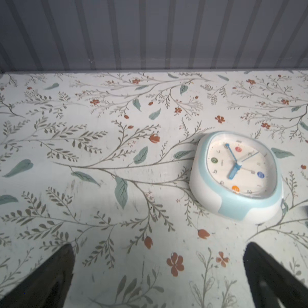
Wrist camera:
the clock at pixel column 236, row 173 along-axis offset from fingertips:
0.099m.
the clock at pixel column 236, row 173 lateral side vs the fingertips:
Right.
